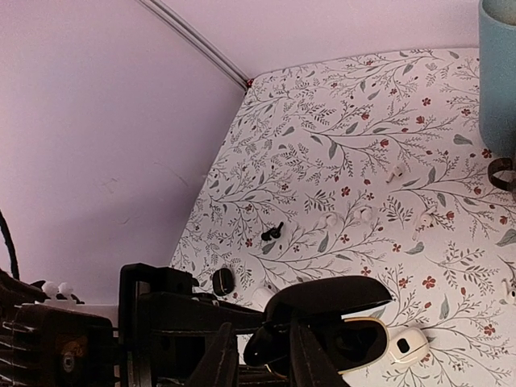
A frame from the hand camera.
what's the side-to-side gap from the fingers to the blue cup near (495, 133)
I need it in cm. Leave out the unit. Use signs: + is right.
29.7
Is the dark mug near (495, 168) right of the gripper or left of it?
right
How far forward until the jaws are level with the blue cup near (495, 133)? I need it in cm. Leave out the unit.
19.5
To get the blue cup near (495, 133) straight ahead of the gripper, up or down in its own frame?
up
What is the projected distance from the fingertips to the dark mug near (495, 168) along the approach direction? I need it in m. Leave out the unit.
0.152
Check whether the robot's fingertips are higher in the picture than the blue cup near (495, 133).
no
